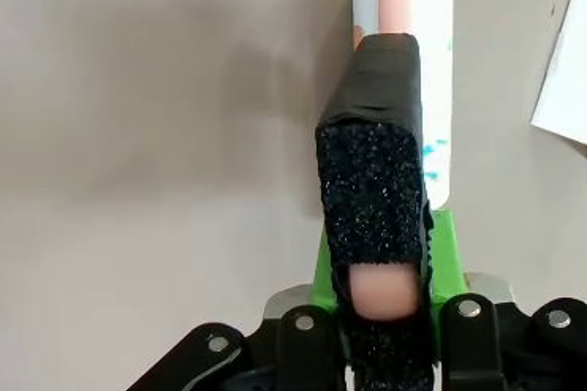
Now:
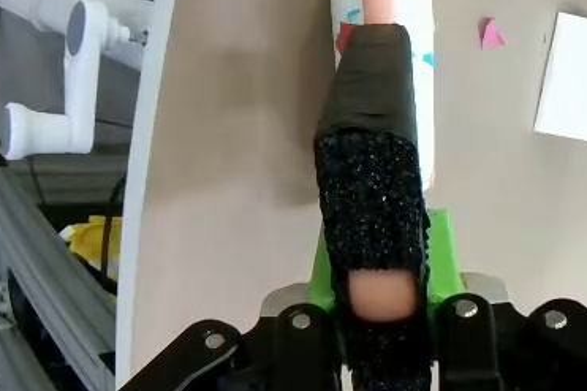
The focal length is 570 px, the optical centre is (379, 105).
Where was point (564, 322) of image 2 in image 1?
on the gripper
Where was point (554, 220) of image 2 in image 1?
[549, 269]
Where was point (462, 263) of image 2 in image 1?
hidden
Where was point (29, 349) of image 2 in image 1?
out of view
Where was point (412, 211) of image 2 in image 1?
on the gripper
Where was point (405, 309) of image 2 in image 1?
on the gripper
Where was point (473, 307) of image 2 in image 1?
on the gripper
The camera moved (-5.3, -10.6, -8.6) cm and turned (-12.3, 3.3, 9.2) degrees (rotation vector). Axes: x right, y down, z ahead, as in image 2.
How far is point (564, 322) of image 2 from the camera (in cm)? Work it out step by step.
In image 1: it moves with the camera, so can't triangulate
Depth by eye ≈ 10.4 cm
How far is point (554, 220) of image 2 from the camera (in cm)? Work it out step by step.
In image 1: (549, 269)
Lens distortion: too large to triangulate
Depth by eye ≈ 58.0 cm
